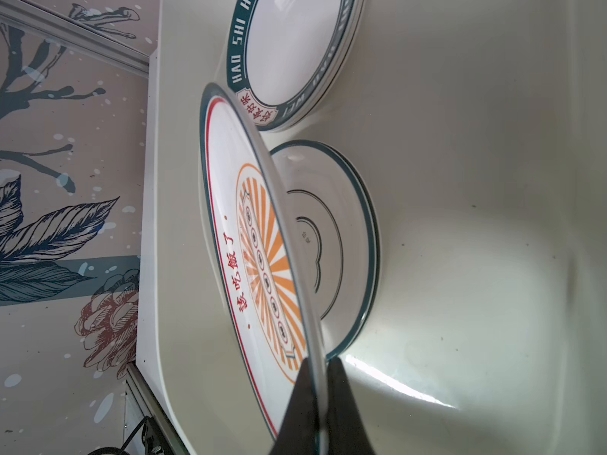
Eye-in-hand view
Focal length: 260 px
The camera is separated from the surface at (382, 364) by 18.4cm.
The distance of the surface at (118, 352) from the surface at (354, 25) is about 86.1cm.
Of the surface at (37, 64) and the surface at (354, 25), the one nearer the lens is the surface at (354, 25).
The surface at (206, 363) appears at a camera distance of 27.9cm.
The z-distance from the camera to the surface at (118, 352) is 70.9cm.
